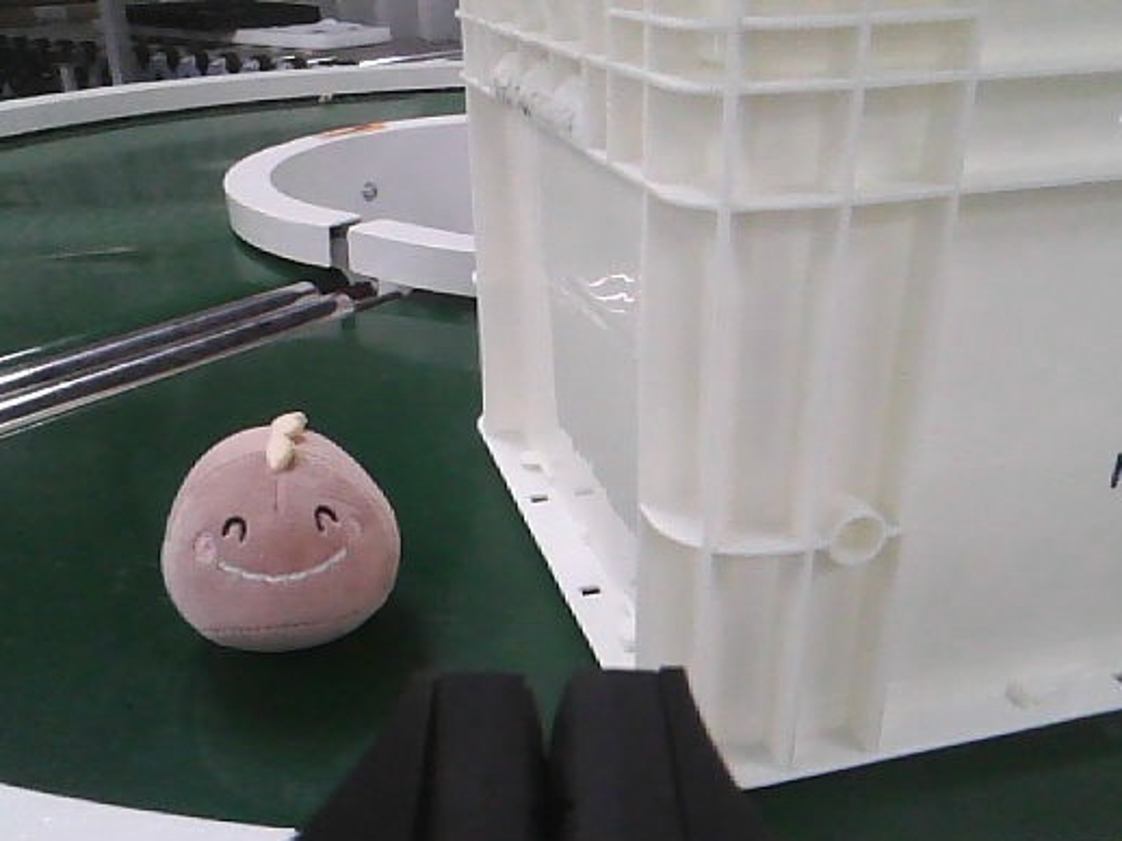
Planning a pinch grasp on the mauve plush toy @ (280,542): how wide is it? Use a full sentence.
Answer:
The mauve plush toy @ (280,542) has a width of 7.7cm.
